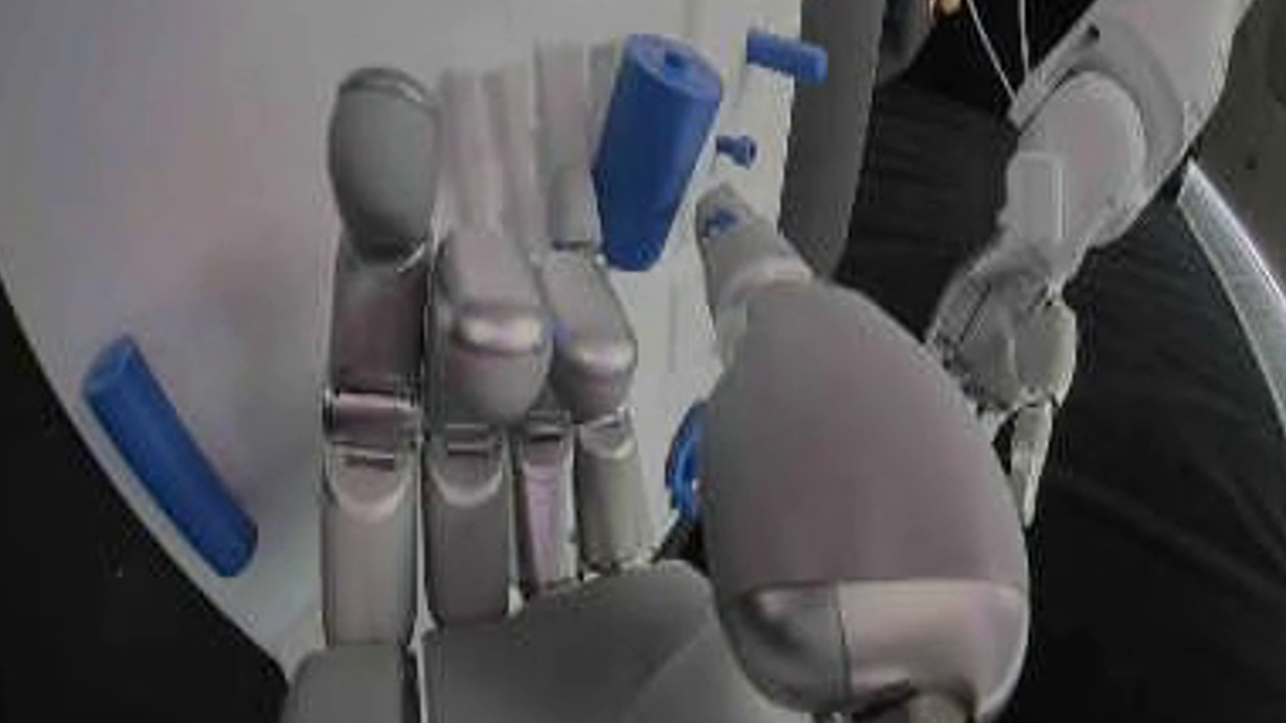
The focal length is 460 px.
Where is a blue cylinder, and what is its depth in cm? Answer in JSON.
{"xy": [663, 110], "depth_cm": 13.1}
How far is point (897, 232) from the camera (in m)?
1.52
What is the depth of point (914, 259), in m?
1.43
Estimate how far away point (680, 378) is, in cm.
29.8
